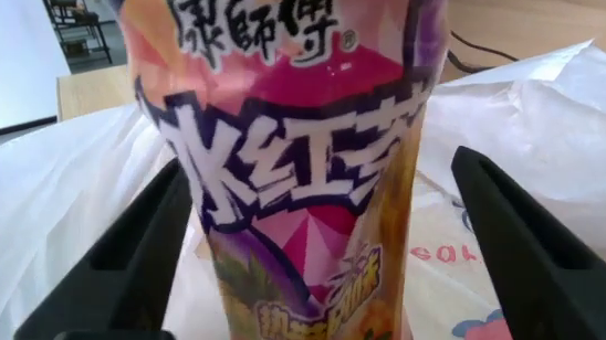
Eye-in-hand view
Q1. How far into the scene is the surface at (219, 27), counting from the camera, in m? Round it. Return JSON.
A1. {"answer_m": 0.05}

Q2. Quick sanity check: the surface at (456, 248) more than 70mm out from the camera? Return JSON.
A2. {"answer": true}

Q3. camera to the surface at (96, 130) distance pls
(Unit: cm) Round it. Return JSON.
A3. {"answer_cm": 14}

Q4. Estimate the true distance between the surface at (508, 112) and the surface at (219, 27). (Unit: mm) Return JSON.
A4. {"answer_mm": 202}

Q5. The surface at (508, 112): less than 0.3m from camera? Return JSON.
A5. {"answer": true}

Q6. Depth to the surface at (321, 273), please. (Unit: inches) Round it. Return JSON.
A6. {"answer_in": 3}

